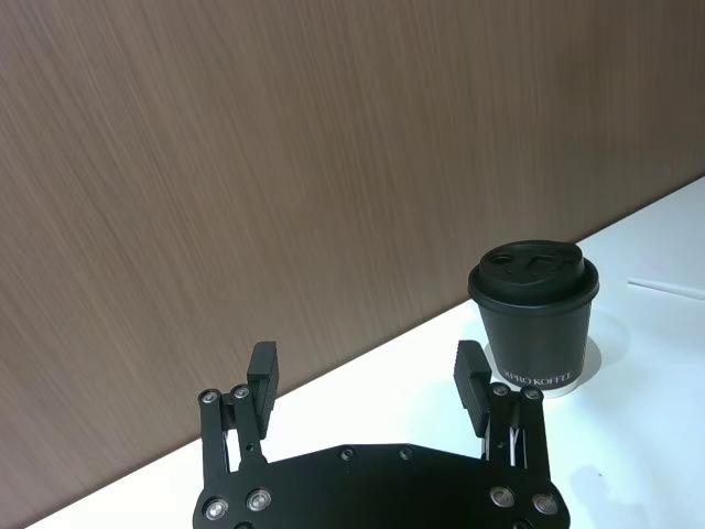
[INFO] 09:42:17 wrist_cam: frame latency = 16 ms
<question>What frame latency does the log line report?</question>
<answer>The log line reports a frame latency of 16 ms.</answer>
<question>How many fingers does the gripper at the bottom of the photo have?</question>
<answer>The gripper has two fingers.</answer>
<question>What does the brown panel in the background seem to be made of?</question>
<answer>It seems to be made of wood or a wood-grain laminate.</answer>
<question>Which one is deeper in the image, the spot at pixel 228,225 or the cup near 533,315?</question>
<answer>The spot at pixel 228,225 is the more distant one.</answer>
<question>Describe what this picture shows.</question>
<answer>A black gripper is open in front of a dark lidded coffee cup on a white surface, with a thin white stick-like object to the right and a brown wood-grain panel behind.</answer>
